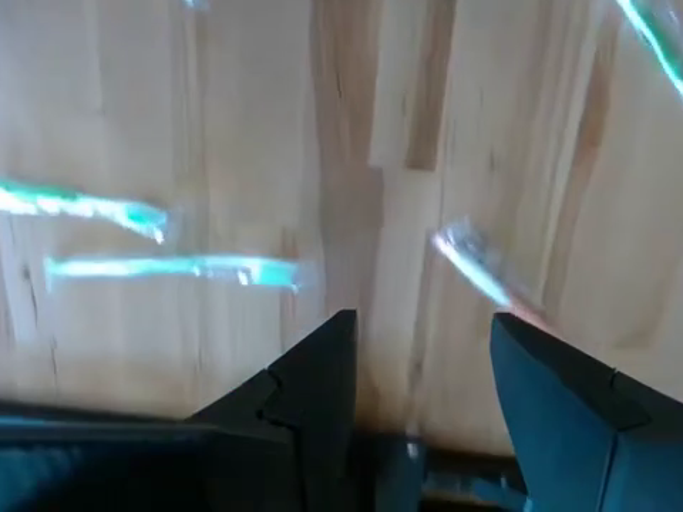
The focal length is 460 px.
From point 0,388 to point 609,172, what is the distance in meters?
0.494

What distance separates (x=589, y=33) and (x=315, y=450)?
0.974ft

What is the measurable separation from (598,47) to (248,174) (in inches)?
9.24

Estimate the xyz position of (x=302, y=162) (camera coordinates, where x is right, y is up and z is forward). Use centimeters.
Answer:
(-2.5, 6.2, 31.1)

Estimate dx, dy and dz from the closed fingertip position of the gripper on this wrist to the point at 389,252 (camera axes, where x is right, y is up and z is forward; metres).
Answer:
(0.014, 0.022, 0.214)

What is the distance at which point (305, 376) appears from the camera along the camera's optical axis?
0.241 ft

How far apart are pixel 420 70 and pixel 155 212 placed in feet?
0.670

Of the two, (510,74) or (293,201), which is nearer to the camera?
(510,74)

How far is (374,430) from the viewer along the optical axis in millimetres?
367

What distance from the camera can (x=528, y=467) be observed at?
8.2 cm

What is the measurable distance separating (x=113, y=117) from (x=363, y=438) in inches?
11.59

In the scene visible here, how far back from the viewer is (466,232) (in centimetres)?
30.9

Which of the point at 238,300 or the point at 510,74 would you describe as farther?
the point at 238,300

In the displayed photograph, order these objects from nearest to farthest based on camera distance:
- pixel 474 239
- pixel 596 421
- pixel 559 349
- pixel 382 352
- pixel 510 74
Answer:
pixel 596 421 → pixel 559 349 → pixel 510 74 → pixel 474 239 → pixel 382 352

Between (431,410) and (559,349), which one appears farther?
(431,410)

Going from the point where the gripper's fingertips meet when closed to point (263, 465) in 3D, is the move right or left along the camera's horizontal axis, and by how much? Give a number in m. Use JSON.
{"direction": "left", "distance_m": 0.028}

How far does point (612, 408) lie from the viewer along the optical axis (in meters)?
0.060

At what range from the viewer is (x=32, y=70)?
1.037ft

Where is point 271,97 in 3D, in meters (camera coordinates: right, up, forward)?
(-0.045, 0.102, 0.301)

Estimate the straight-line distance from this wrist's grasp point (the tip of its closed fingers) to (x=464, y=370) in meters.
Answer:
0.253

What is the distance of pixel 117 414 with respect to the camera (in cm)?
39.3

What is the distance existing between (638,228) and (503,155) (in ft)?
0.346

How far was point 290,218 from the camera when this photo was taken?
1.062ft

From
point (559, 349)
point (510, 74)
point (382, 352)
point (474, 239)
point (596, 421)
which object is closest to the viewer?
point (596, 421)

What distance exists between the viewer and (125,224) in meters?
0.339

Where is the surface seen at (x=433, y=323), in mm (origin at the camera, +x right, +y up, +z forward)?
(68, -50, 333)

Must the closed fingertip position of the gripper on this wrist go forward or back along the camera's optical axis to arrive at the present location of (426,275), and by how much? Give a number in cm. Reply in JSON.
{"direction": "forward", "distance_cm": 21.5}
